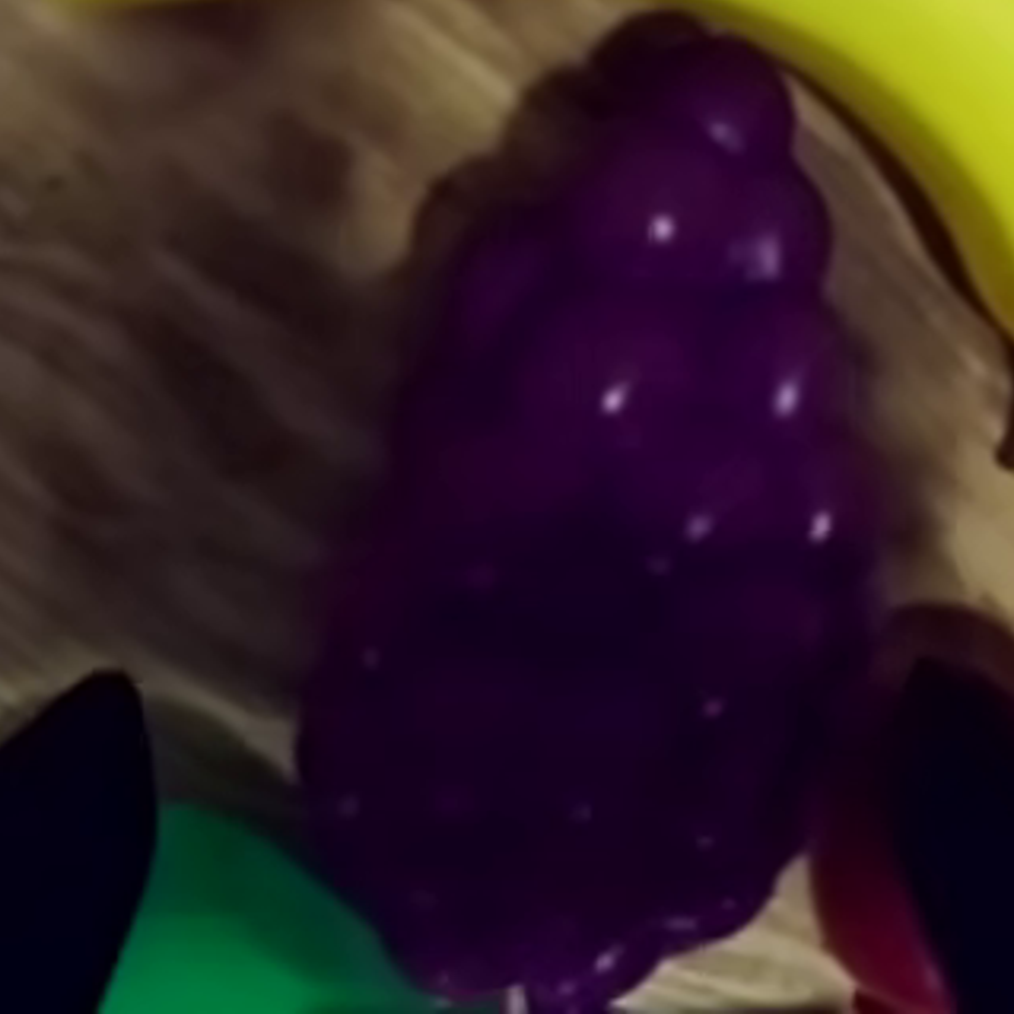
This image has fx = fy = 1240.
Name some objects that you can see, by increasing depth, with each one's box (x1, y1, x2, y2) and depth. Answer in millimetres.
1. purple grape bunch: [299, 16, 880, 1014]; 125 mm
2. green plastic fruit: [99, 804, 439, 1014]; 149 mm

